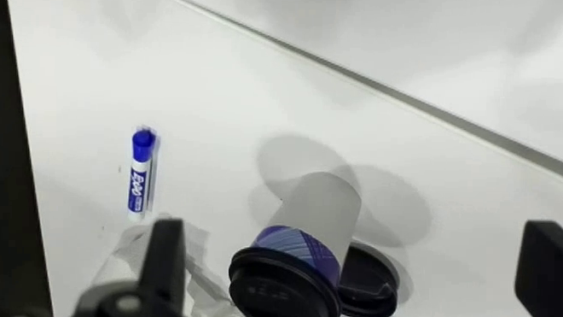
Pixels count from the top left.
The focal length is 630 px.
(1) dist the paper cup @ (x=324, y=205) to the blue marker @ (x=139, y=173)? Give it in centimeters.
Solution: 18.3 cm.
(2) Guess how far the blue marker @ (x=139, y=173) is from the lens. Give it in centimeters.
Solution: 53.8 cm.
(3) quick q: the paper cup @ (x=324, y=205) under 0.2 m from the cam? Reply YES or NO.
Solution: NO.
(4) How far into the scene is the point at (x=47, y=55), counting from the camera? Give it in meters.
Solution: 0.505 m.
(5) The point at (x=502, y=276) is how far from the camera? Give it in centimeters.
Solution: 46.0 cm.
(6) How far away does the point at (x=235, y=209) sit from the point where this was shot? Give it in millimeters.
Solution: 541 mm.
